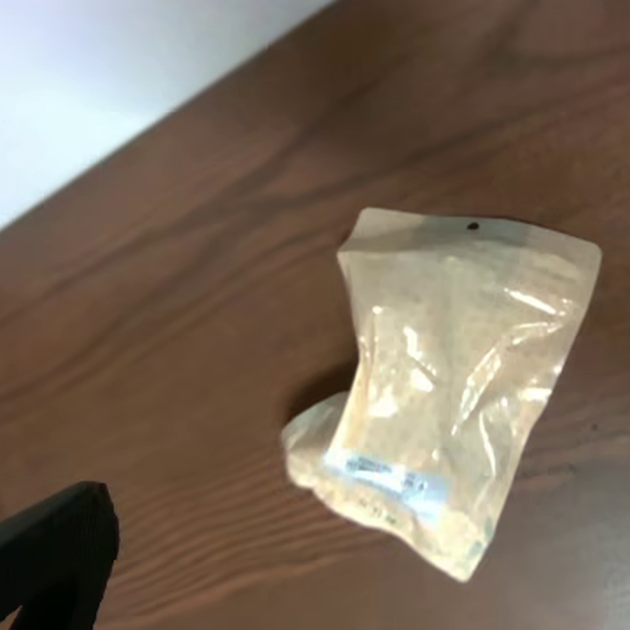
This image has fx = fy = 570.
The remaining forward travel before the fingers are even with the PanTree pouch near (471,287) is 0.219 meters.
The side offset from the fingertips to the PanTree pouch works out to 0.049 meters right.
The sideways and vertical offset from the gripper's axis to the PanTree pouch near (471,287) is 0.049 meters right and 0.053 meters down.
